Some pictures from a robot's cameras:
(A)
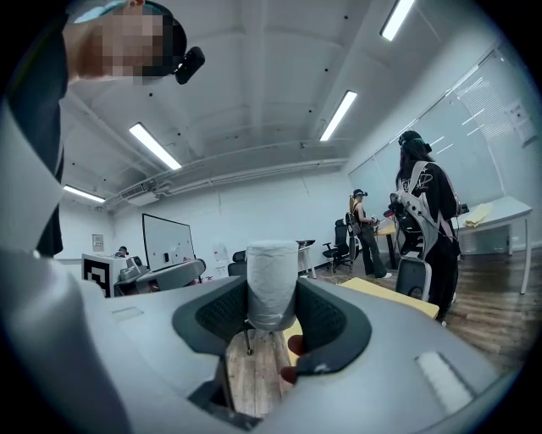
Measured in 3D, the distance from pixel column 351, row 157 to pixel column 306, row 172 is 4.0 ft.
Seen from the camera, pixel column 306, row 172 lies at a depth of 11.0 ft.
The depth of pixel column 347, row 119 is 7.9 ft.
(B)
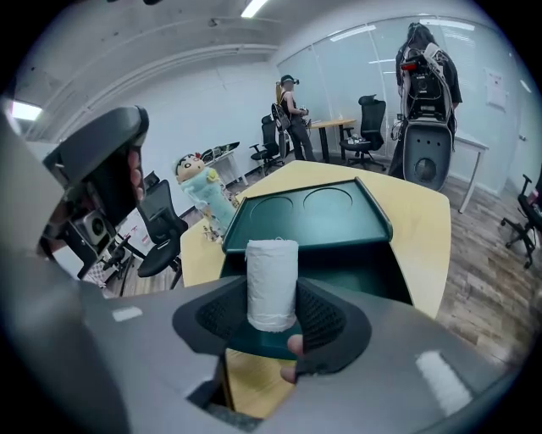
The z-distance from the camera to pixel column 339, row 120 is 5.1 ft.
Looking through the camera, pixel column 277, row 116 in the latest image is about 5.0 ft away.
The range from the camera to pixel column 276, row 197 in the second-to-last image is 10.4 ft.
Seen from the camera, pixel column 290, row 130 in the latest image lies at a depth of 5.5 ft.
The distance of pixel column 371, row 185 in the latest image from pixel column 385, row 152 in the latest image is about 7.5 ft.
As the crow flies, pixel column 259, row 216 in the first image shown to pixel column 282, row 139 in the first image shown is 7.1 ft.
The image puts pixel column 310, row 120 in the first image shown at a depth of 8.5 ft.
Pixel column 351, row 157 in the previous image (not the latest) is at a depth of 9.5 ft.
